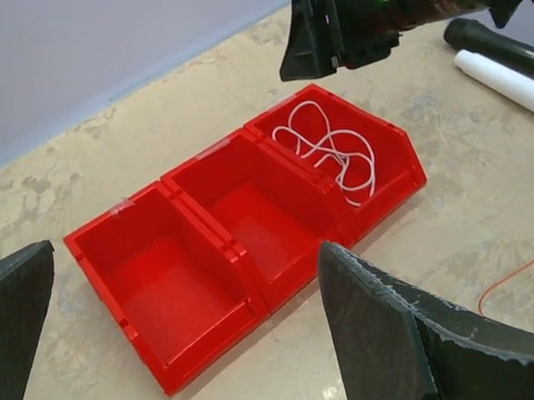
Tell me how wide the red tray at (195, 260) is. Use inches. Number only.
7.2
